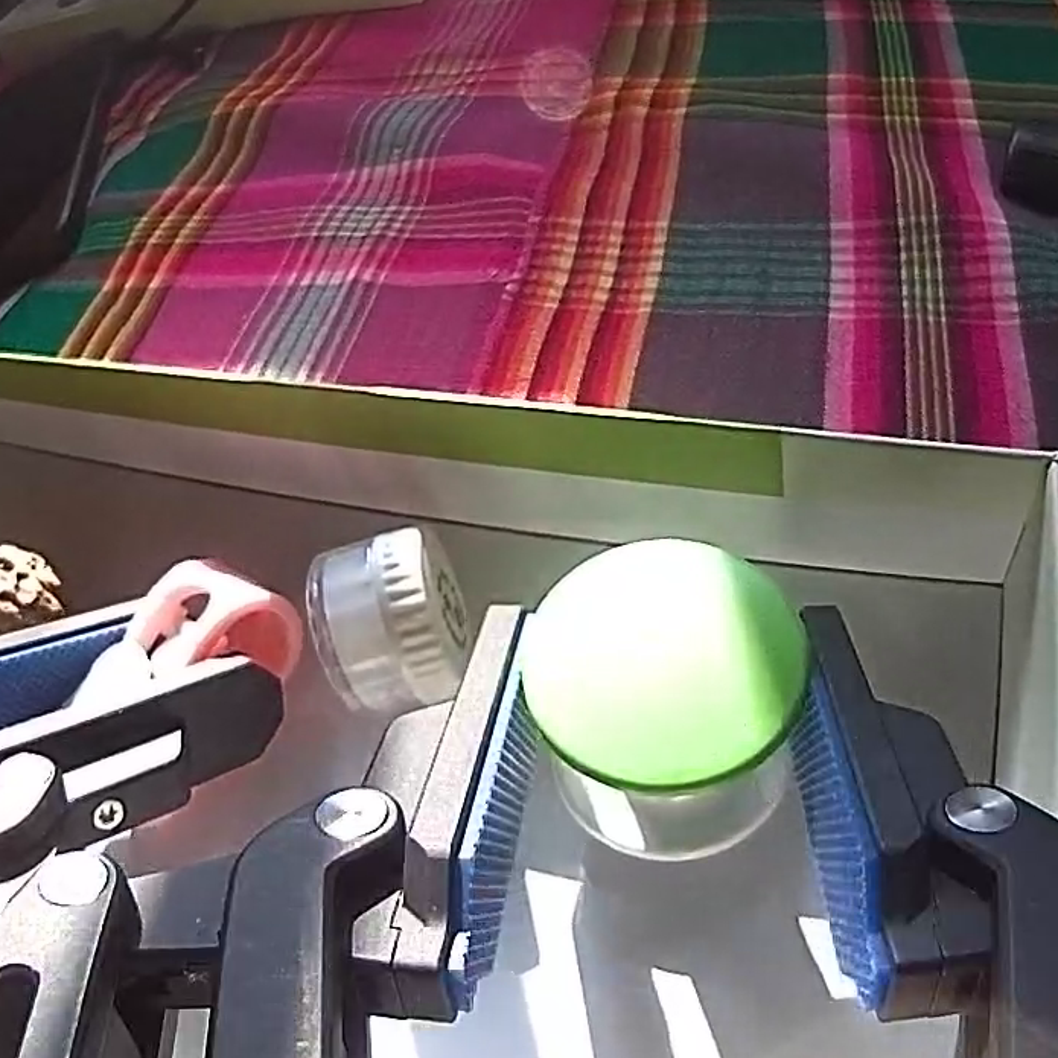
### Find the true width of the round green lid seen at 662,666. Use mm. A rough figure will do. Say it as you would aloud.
Thirty-three millimetres.

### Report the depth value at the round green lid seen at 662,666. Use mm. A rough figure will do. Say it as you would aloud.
One hundred three millimetres.

